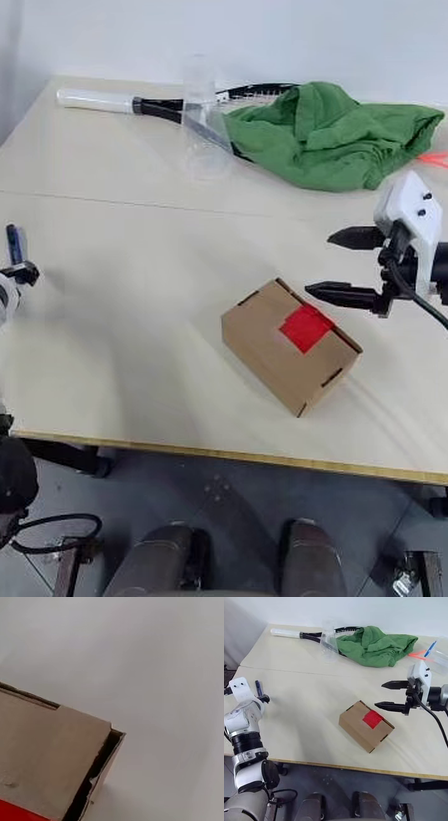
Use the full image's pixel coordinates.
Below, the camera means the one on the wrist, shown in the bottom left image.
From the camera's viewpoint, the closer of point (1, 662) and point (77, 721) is point (77, 721).
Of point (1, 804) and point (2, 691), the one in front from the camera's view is point (1, 804).
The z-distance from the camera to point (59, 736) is 16.5cm.
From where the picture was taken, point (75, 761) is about 15.6cm away.
